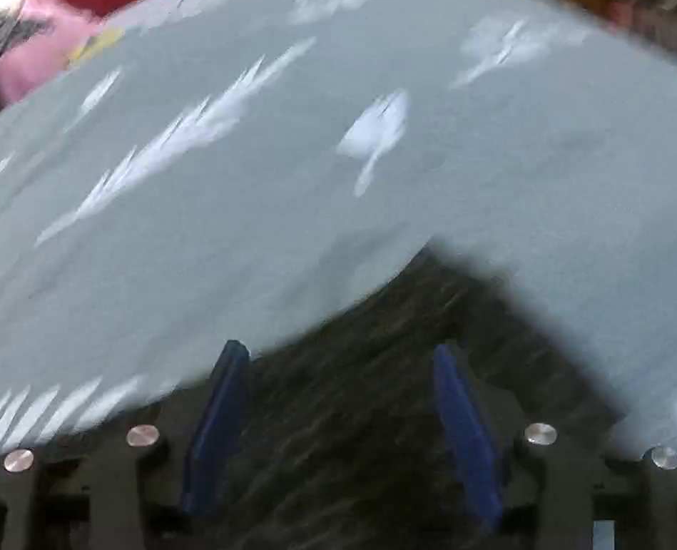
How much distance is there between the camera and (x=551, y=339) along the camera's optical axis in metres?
0.154

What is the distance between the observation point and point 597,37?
12.66 inches

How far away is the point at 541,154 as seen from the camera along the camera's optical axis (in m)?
0.231

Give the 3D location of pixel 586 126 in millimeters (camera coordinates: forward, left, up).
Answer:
(235, -158, 91)

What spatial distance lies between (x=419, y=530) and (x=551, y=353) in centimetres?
8.0

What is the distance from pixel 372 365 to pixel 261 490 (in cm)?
6.3

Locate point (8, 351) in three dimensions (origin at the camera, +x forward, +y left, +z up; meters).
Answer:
(0.239, 0.228, -0.058)

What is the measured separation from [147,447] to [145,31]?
2.190 feet

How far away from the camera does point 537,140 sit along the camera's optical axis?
0.240 meters

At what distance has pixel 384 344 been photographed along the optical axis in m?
0.172

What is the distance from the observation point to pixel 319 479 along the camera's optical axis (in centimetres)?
14.2

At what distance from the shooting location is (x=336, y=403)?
0.160 meters

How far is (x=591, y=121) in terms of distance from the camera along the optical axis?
0.778 feet

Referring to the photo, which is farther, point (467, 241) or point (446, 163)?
point (446, 163)

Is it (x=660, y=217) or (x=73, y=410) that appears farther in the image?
(x=73, y=410)

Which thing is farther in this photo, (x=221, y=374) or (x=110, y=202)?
(x=110, y=202)

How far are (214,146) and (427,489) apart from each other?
294 mm

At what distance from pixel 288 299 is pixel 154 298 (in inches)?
3.36

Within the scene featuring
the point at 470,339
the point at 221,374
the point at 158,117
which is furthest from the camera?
the point at 158,117

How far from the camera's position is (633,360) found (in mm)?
137

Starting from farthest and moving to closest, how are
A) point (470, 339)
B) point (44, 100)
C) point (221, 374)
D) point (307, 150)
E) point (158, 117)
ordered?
point (44, 100) > point (158, 117) > point (307, 150) > point (470, 339) > point (221, 374)

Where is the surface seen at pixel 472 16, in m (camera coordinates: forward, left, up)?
(0.387, -0.142, 0.267)

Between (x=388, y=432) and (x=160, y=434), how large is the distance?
0.296 ft
